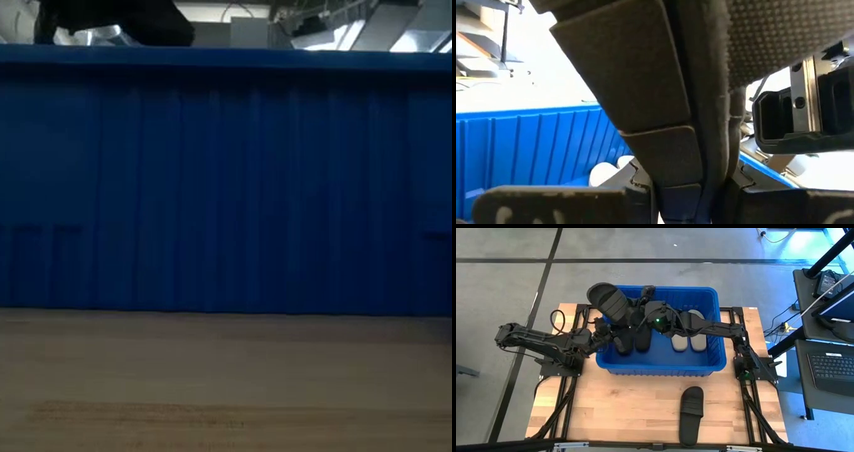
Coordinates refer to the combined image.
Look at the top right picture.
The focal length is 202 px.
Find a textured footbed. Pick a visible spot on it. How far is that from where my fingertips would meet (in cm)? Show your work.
Where the fingertips would meet: pixel (675, 149), depth ≈ 11.0 cm
Textured footbed: pixel (785, 37), depth ≈ 4.4 cm
Forward = object depth − fingertip depth = 4.4 − 11.0 = -6.6 cm
Right of the fingertips ≈ 1.8 cm
Down from the fingertips ≈ -3.6 cm
Straight-line distance = √(forward² + right² + down²) = √((-6.6)² + 1.8² + (-3.6)²) = 7.7 cm
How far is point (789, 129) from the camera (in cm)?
14.3
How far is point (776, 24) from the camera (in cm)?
4.2
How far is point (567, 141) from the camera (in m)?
0.40
